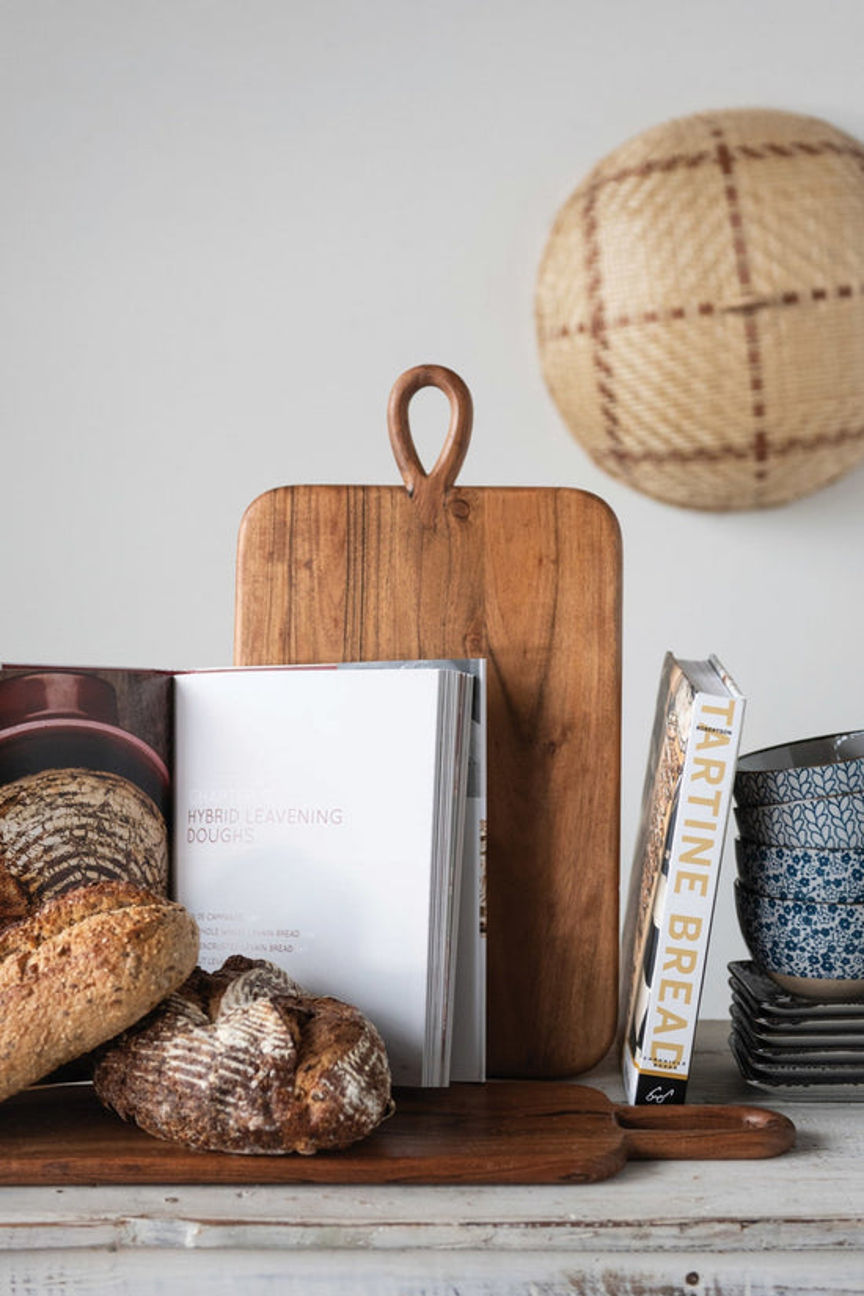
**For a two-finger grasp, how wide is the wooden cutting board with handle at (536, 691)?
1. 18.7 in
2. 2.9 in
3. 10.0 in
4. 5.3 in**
3

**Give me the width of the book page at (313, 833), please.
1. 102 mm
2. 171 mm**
2

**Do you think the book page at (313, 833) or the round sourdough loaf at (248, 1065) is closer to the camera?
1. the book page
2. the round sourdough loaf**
2

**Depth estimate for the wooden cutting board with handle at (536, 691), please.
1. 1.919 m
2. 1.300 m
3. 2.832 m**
2

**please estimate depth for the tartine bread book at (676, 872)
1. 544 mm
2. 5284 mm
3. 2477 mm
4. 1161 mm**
4

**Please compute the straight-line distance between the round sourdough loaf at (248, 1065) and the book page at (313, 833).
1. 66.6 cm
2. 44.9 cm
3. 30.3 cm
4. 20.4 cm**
4

